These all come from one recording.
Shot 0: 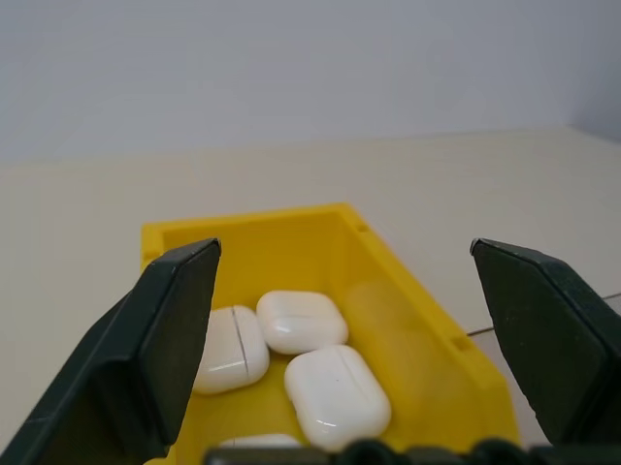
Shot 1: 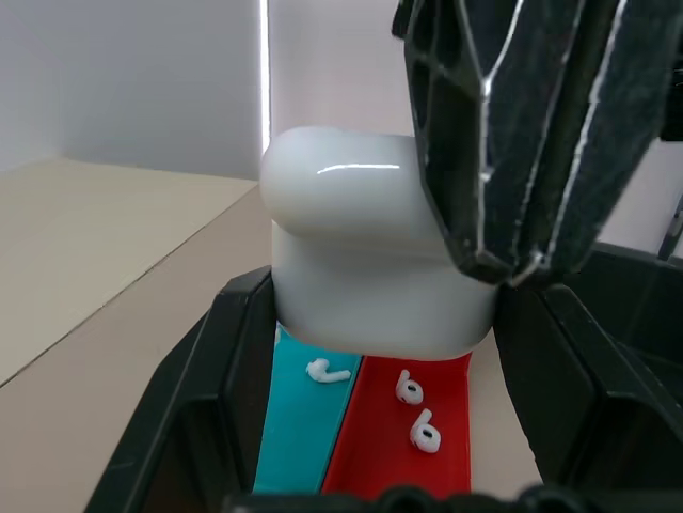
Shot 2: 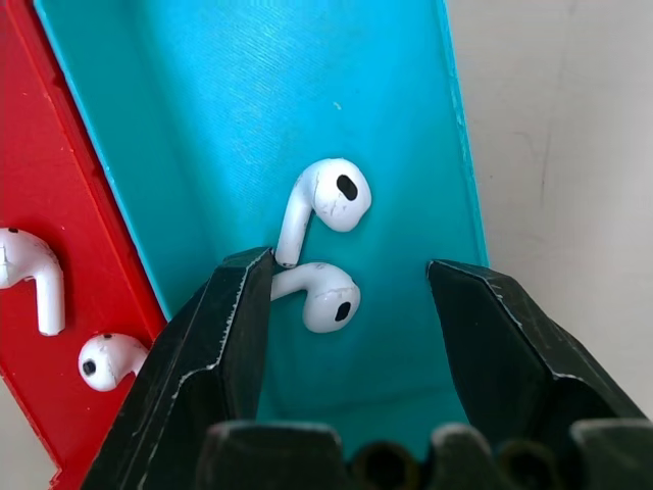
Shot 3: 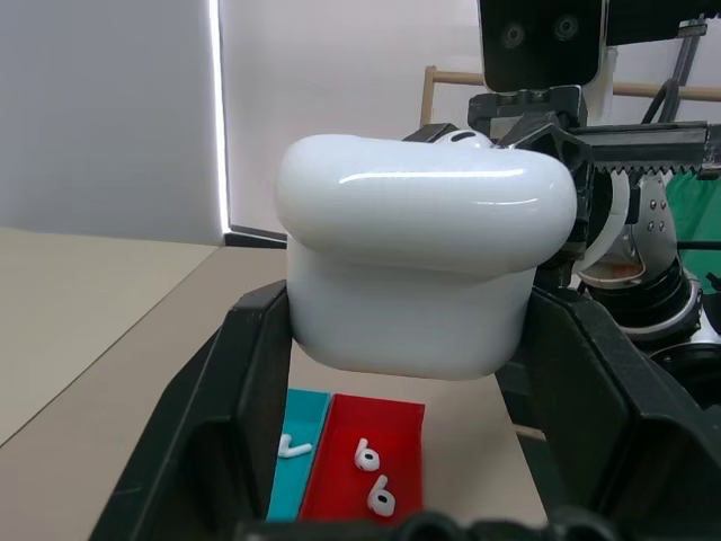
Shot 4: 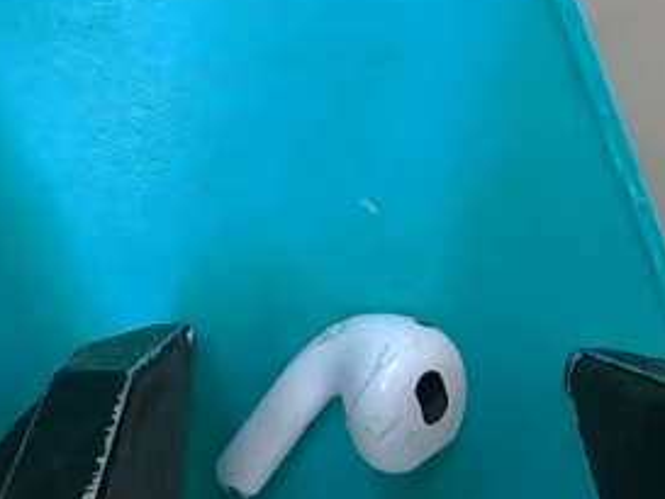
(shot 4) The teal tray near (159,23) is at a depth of 10.3 cm.
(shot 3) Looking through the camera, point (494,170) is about 7.3 cm away.
